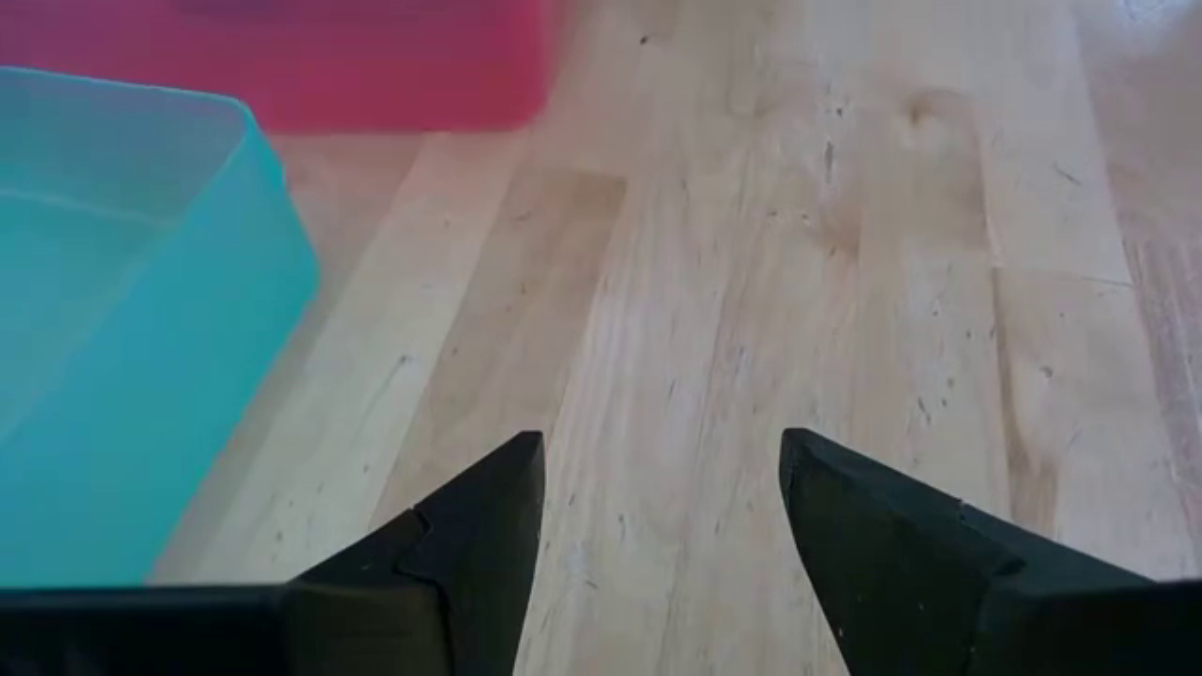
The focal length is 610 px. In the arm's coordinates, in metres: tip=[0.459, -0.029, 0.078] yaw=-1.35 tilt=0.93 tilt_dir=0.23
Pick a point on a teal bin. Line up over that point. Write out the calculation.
Teal bin: pixel (160, 265)
Where the gripper would land: (645, 558)
Gap right in the image ≈ -0.126 m
Gap up in the image ≈ 0.059 m
Image right, in the arm's axes = (cos(yaw), sin(yaw)) = (cos(-1.35), sin(-1.35)) = (0.219, -0.976)
Image up, in the arm's axes = (-sin(yaw), cos(yaw)) = (0.976, 0.219)
Move = gap right · image right + gap up · image up = -0.126 · (0.219, -0.976) + 0.059 · (0.976, 0.219) = (0.030, 0.136) m
Goal = tip + move = (0.459, -0.029) + (0.030, 0.136) = (0.489, 0.107) m
Distance to move = √(0.030² + 0.136²) = 0.139 m
Lined up before the move (within 0.02 m)? 0.139 ≥ 0.02, so no
